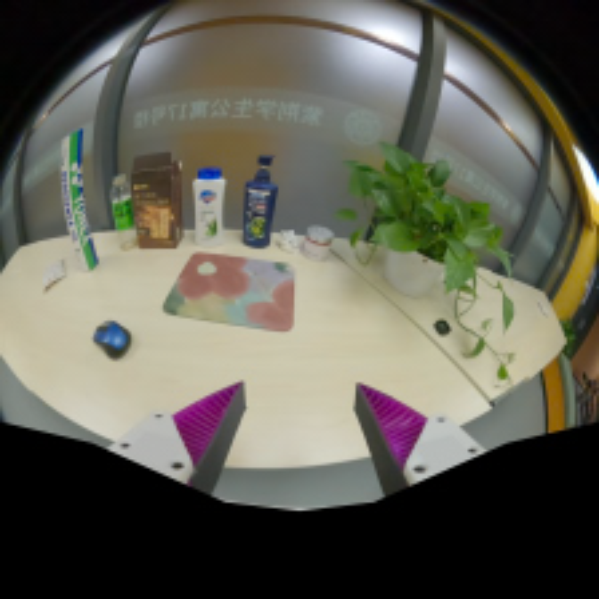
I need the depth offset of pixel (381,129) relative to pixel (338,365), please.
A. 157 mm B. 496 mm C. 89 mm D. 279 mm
A
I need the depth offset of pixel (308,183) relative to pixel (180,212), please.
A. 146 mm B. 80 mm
A
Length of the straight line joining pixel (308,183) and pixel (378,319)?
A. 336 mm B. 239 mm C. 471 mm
C
